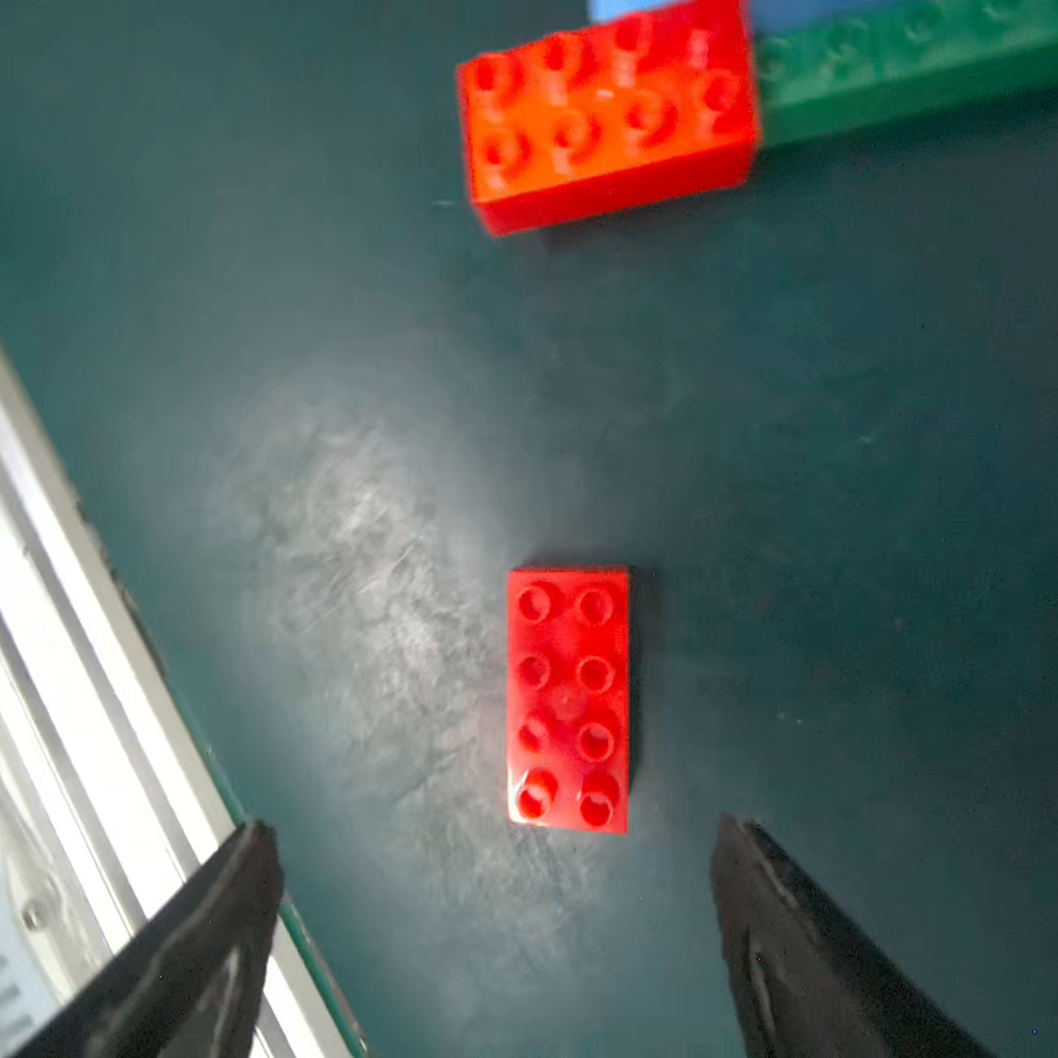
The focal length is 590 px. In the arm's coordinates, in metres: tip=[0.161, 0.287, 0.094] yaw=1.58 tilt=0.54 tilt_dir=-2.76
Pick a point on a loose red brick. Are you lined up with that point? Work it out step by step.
Loose red brick: at (569, 700)
Spot straight below the gripper: (541, 737)
Gap right in the image: about 0.007 m
Gap up in the image: about 0.010 m
Image right, in the arm's axes = (cos(yaw), sin(yaw)) = (cos(1.58), sin(1.58)) = (-0.009, 1.000)
Image up, in the arm's axes = (-sin(yaw), cos(yaw)) = (-1.000, -0.009)
Move = gap right * image right + gap up * image up = 0.007 * (-0.009, 1.000) + 0.010 * (-1.000, -0.009) = (-0.010, 0.007) m
Target = tip + move = (0.161, 0.287) + (-0.010, 0.007) = (0.151, 0.294) m
Distance to move = sqrt((-0.010)^2 + 0.007^2) = 0.012 m
Lined up (within 0.02 m)? 0.012 < 0.02, so yes
